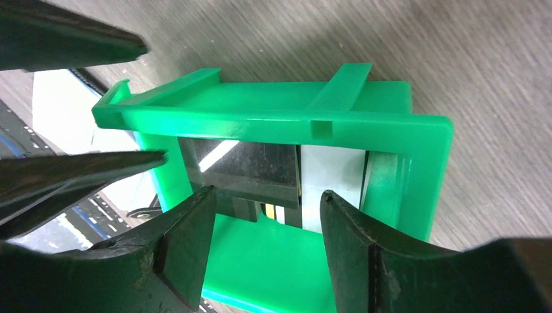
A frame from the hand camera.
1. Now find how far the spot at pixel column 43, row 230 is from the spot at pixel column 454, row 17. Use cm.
Approximately 56.9 centimetres.
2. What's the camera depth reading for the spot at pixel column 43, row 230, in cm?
It's roughly 43.8 centimetres from the lens.
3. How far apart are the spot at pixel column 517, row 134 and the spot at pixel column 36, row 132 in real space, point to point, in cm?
I get 41.6 centimetres.
